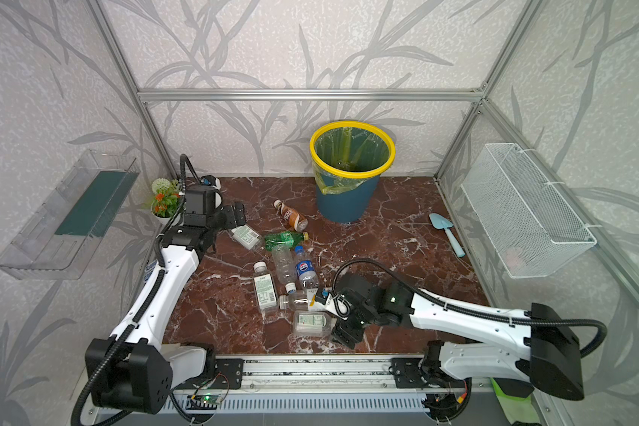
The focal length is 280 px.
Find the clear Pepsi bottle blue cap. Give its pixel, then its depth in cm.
(305, 268), 89.5 cm
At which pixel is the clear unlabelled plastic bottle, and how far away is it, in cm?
(283, 255), 92.8 cm
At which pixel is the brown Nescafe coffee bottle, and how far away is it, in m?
(291, 219), 1.028 m
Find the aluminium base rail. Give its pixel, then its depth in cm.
(405, 369), 75.4 cm
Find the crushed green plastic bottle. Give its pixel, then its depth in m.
(283, 237), 0.996 m
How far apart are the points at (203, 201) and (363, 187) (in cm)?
48.4
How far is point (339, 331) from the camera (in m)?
0.68
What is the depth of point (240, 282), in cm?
92.5
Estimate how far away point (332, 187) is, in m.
0.91
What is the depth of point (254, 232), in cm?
100.4
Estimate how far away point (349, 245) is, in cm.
102.0
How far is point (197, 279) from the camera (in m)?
0.93
